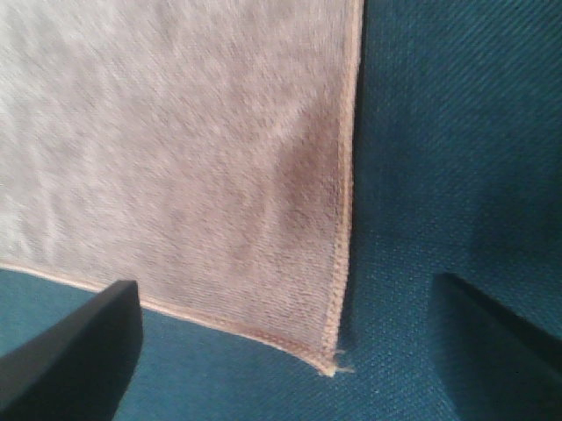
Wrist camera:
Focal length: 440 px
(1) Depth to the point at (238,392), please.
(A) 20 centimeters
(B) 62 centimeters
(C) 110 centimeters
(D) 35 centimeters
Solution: (A) 20 centimeters
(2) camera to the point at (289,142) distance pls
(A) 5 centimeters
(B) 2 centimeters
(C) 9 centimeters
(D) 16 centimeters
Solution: (D) 16 centimeters
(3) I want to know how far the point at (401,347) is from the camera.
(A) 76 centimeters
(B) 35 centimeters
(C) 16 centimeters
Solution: (C) 16 centimeters
